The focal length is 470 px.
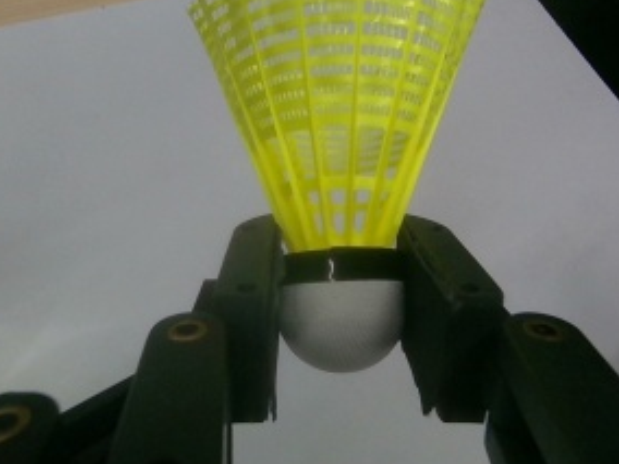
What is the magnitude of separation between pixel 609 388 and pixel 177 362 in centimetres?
5.6

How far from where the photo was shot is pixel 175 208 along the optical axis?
284 mm

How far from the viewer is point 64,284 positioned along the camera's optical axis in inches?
9.82

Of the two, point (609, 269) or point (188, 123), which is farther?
point (609, 269)

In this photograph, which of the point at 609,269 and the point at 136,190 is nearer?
the point at 136,190

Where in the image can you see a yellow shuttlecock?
(343, 118)

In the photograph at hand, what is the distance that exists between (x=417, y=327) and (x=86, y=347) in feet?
0.693

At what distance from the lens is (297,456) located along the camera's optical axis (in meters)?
0.256

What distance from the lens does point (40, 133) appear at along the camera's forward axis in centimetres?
27.3

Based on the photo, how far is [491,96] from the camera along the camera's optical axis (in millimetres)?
405

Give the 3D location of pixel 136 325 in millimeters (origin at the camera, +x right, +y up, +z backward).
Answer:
(-94, -51, -254)

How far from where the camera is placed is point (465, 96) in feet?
1.296

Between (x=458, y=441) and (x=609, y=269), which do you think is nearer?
(x=458, y=441)

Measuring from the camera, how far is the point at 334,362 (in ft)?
0.287

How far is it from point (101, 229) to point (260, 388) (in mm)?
219

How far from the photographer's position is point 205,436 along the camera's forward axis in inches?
2.03

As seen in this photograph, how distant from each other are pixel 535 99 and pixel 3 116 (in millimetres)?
410

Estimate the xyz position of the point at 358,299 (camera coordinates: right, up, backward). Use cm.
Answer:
(0.9, -1.2, -8.7)
